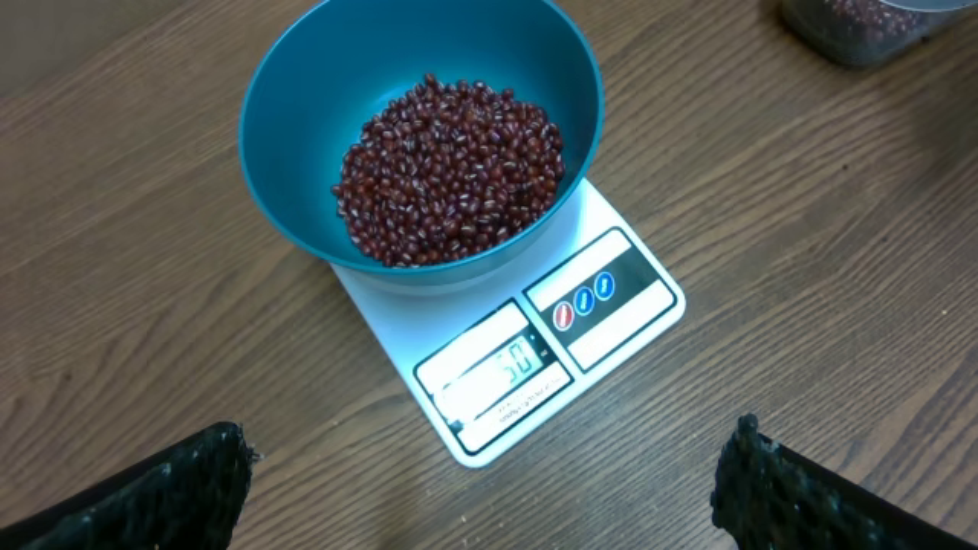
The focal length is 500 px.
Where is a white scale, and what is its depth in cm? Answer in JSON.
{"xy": [500, 342], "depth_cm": 26.7}
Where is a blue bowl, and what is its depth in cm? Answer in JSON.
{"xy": [361, 48], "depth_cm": 27.5}
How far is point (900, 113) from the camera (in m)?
0.32
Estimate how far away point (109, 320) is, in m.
0.31
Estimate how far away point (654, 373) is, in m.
0.27
